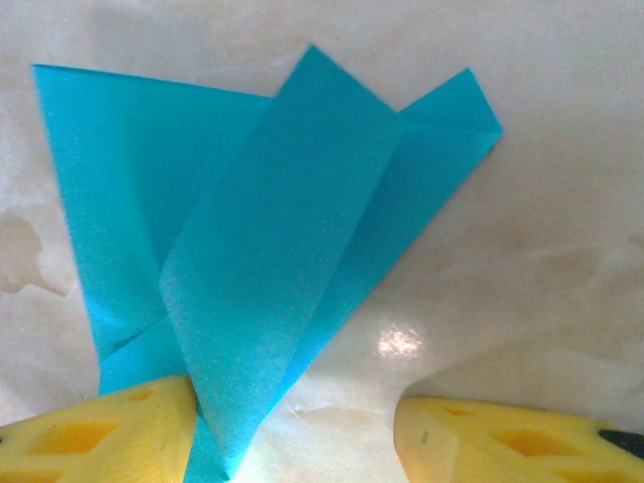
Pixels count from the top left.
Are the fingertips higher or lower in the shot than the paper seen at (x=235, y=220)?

Lower

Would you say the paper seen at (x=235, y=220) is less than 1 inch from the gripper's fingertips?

No

